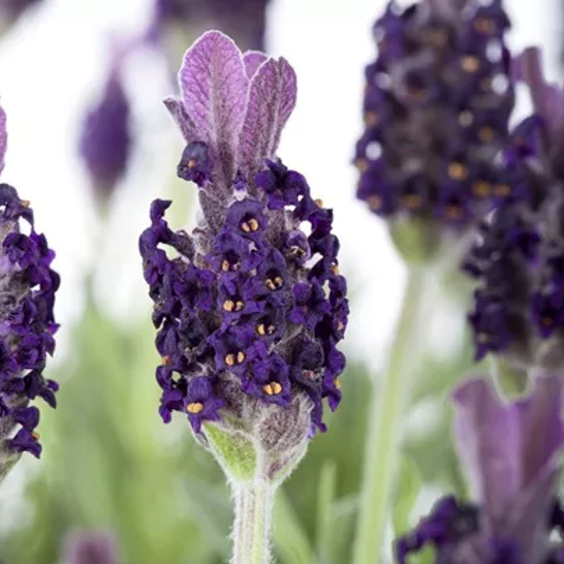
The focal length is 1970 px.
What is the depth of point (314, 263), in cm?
18.9
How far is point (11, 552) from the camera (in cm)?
33.0
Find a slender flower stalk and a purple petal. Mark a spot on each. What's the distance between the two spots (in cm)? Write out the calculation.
Slender flower stalk: pixel (386, 439), depth ~ 25.5 cm
Purple petal: pixel (511, 453), depth ~ 16.5 cm
Gap across the image ~ 0.4 cm
Depth gap = 25.5 - 16.5 = 9.0 cm
Distance = sqrt(gap across the image**2 + depth gap**2) = sqrt(0.4**2 + 9.0**2) = 9.0 cm
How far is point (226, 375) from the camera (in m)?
0.18
